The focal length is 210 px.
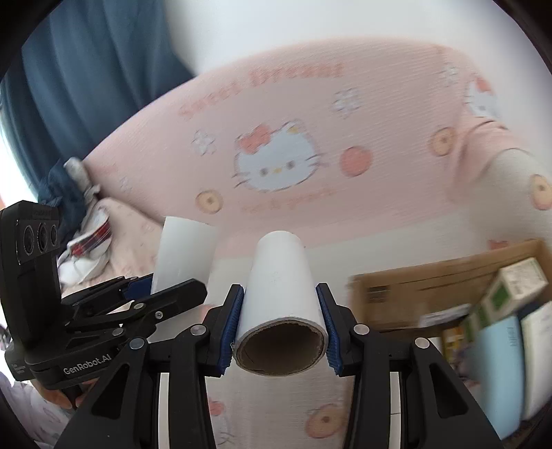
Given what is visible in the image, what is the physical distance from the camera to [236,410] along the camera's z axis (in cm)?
27.5

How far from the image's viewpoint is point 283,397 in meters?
0.28

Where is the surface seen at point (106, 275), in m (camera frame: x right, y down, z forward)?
(-0.442, 0.112, 0.421)

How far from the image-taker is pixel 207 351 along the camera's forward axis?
0.07m

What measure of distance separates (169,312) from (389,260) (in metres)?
0.46

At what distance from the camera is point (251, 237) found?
588 mm

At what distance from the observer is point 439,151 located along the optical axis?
36.6 centimetres

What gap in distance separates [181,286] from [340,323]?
9.0 cm

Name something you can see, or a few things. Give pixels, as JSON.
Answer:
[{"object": "cardboard box", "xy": [414, 294]}]

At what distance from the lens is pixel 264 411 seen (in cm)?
26.7

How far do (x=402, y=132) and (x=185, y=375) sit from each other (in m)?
0.54

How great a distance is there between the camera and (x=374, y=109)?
1.217ft

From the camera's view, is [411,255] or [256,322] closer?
[256,322]

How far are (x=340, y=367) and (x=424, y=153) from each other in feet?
1.72

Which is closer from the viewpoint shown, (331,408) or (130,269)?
(331,408)

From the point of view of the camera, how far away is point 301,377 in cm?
30.8

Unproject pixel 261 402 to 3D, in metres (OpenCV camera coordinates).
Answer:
(-0.022, 0.296, 0.284)

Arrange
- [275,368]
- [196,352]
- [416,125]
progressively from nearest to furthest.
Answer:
1. [196,352]
2. [275,368]
3. [416,125]
